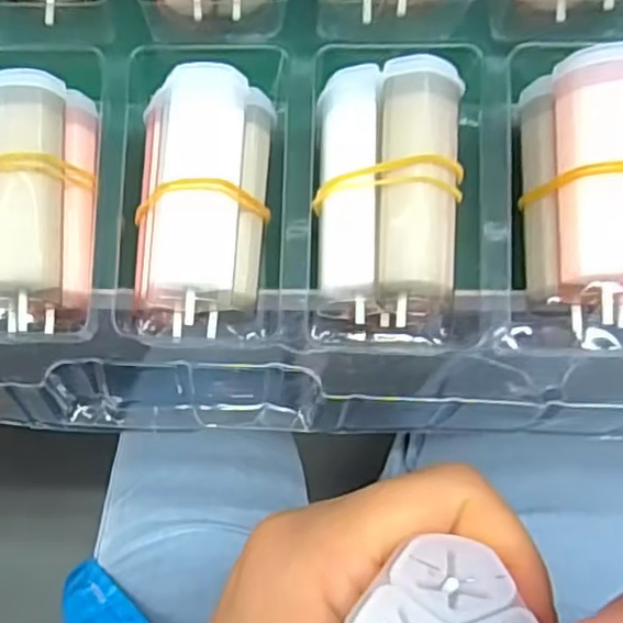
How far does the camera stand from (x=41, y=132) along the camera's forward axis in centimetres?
19.6

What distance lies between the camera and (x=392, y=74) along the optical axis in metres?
0.203

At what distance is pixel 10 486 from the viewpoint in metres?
0.866

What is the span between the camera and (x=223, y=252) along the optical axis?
198 millimetres

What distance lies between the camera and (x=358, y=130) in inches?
8.12

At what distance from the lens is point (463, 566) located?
145 mm

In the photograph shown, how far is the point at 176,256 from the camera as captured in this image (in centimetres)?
19.5
